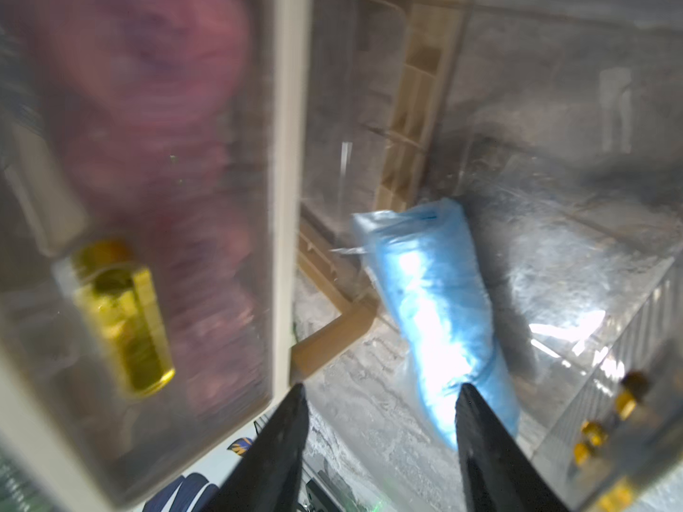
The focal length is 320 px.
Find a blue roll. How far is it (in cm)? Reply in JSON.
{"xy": [418, 246], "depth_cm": 12.3}
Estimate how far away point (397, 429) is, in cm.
25.2
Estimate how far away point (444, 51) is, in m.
0.141
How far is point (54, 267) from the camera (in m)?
0.077
